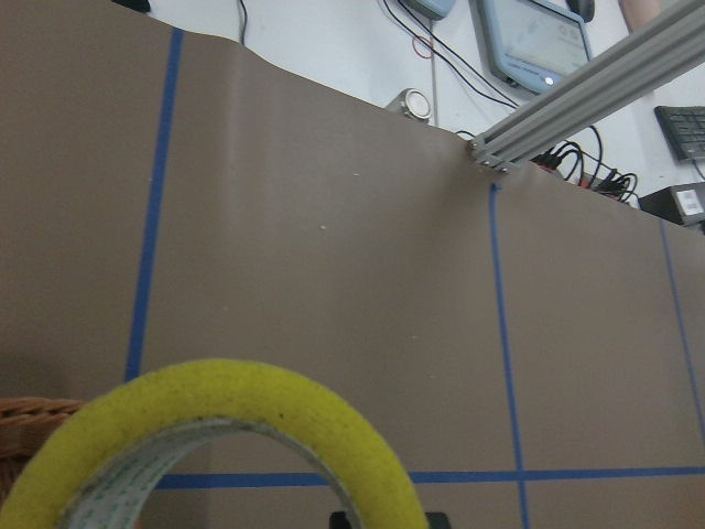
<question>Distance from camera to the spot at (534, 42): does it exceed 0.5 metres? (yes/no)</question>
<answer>Yes.</answer>
